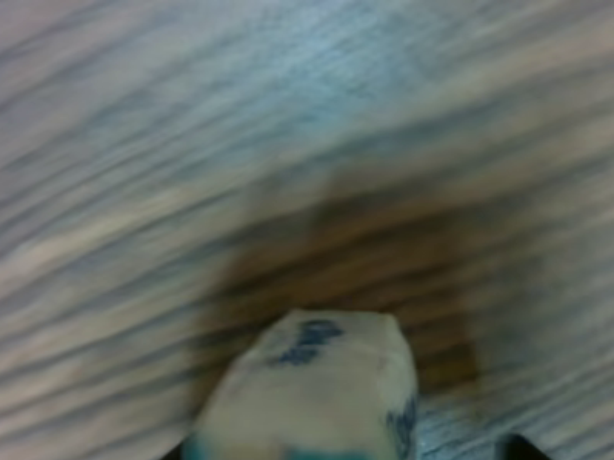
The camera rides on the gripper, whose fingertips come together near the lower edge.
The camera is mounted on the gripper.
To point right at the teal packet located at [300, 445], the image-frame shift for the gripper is up.
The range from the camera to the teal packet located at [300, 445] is 6 centimetres.
